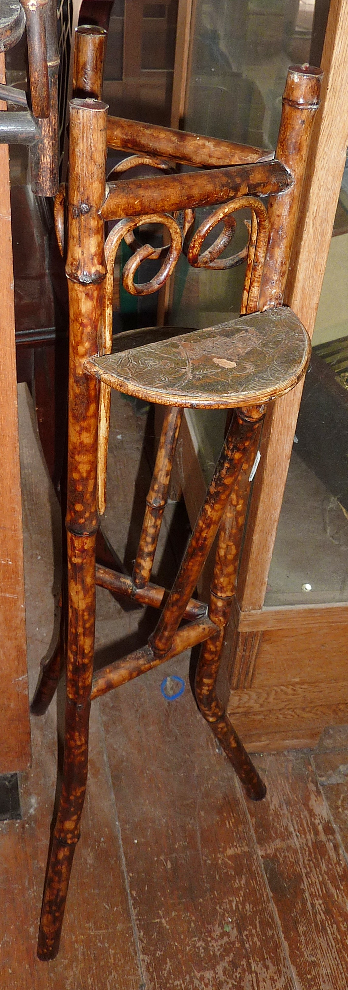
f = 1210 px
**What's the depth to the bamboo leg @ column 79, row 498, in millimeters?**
1214

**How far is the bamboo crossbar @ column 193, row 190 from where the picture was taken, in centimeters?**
108.4

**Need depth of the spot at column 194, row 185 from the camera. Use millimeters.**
1083

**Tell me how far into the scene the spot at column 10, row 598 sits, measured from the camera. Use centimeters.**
152.1

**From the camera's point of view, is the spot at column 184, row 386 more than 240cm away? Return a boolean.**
False

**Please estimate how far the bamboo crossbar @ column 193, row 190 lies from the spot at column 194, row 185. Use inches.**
0.2

